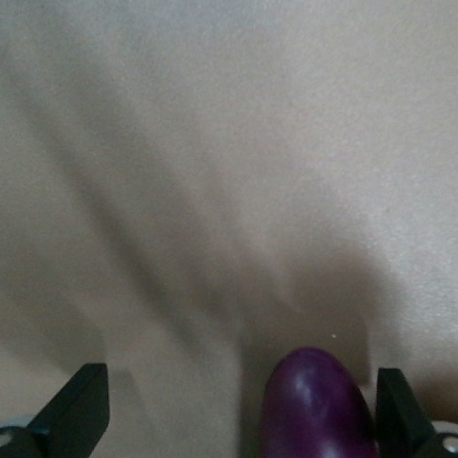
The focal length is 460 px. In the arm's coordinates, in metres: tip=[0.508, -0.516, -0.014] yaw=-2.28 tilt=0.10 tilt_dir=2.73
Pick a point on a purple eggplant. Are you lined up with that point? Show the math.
Purple eggplant: at (319, 455)
Going straight down, the gripper lands at: (243, 394)
Error right in the picture: about 0.022 m
Error up in the picture: about 0.005 m, ignoring height (the point only appears below the landing spot because of the viewpoint)
Picture right, in the arm's axes = (cos(yaw), sin(yaw)) = (cos(-2.28), sin(-2.28)) = (-0.651, -0.759)
Picture up, in the arm's axes = (-sin(yaw), cos(yaw)) = (0.759, -0.651)
Move = error right * picture right + error up * picture up = 0.022 * (-0.651, -0.759) + 0.005 * (0.759, -0.651) = (-0.011, -0.020) m
Goal = tip + move = (0.508, -0.516) + (-0.011, -0.020) = (0.497, -0.536) m
Length of the move = sqrt((-0.011)^2 + (-0.020)^2) = 0.023 m
Lined up (within 0.02 m)? 0.023 >= 0.02, so no
